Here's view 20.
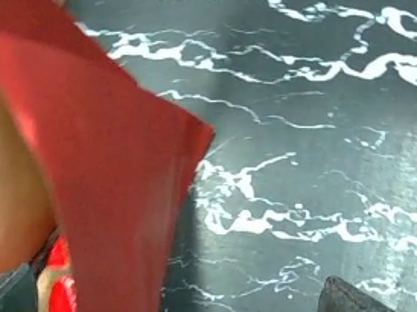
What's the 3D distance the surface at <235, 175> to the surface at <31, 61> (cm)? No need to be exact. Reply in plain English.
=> Measured point to point, the surface at <235, 175> and the surface at <31, 61> are 25cm apart.
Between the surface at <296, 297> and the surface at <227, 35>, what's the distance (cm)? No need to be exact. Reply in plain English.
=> The surface at <296, 297> and the surface at <227, 35> are 23cm apart.
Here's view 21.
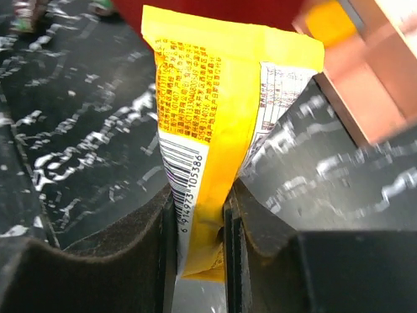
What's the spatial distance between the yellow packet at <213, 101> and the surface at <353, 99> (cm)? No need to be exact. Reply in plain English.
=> The actual distance between the yellow packet at <213, 101> and the surface at <353, 99> is close to 31cm.
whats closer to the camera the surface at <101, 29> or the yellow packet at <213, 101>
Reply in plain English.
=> Depth-wise, of the surface at <101, 29> and the yellow packet at <213, 101>, the nearer is the yellow packet at <213, 101>.
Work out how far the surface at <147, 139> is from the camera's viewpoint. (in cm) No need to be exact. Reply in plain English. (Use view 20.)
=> The surface at <147, 139> has a depth from the camera of 36cm.
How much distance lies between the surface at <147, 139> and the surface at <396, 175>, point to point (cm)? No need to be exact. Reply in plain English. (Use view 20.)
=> The real-world distance between the surface at <147, 139> and the surface at <396, 175> is approximately 22cm.
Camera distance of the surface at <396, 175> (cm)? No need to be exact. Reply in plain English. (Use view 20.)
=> Along the camera's viewing axis, the surface at <396, 175> is 48cm out.
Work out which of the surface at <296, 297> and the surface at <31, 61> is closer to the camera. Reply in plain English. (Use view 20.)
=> Comparing the surface at <296, 297> and the surface at <31, 61>, the smaller distance from the camera belongs to the surface at <31, 61>.
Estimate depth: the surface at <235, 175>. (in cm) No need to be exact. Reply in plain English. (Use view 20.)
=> The estimated depth of the surface at <235, 175> from the camera is 49cm.
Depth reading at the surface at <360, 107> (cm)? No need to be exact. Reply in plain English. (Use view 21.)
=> The estimated depth of the surface at <360, 107> from the camera is 37cm.
